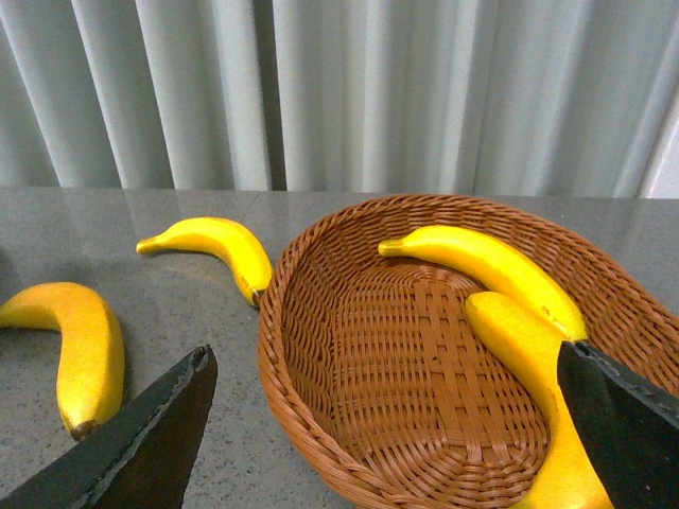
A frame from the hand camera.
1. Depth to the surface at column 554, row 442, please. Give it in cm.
21.7 cm
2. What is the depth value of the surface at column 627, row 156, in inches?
24.1 in
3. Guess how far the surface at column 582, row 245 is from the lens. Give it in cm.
34.5 cm
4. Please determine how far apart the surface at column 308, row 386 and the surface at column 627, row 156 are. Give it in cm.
60.9 cm
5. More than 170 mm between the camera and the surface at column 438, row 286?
yes
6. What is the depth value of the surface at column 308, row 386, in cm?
26.0 cm
